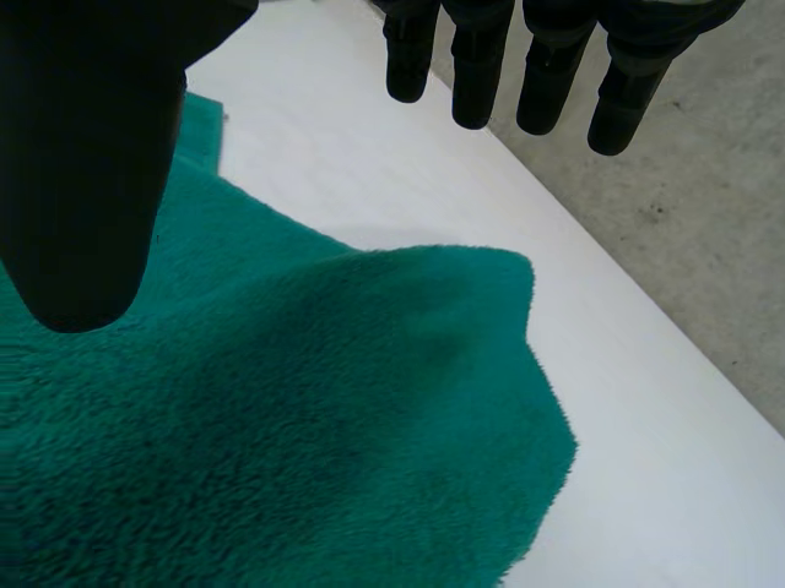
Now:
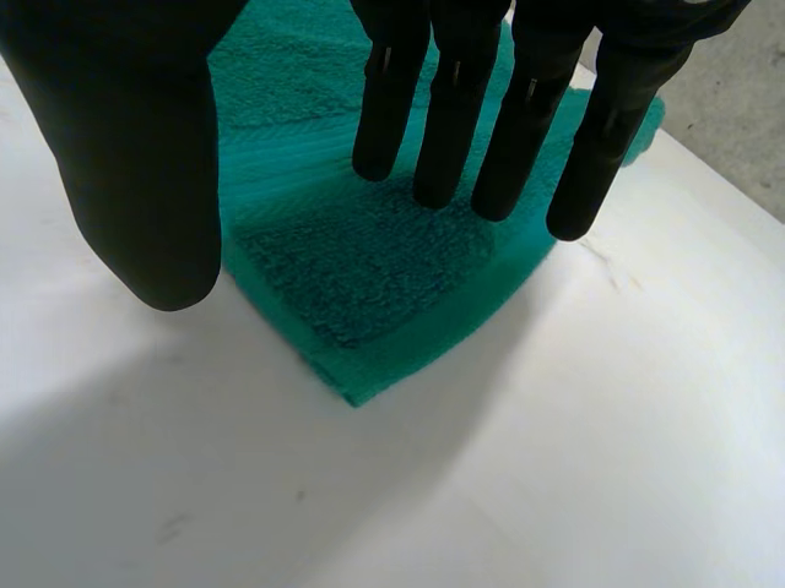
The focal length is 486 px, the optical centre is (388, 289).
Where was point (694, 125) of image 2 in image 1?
[738, 362]
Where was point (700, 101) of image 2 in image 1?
[746, 343]
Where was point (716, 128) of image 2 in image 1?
[759, 370]
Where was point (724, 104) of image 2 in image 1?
[767, 353]
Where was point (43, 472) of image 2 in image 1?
out of view
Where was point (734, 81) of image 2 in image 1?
[778, 336]
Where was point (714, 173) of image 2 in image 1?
[755, 415]
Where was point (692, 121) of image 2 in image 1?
[736, 358]
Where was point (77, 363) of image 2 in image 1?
out of view
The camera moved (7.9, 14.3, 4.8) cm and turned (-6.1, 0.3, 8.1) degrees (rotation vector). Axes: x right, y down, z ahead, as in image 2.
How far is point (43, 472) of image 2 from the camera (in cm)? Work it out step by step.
In image 1: out of view, so can't triangulate
Depth by eye ≈ 9.4 cm
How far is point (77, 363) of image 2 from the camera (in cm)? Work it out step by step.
In image 1: out of view, so can't triangulate
Depth by eye ≈ 10.7 cm
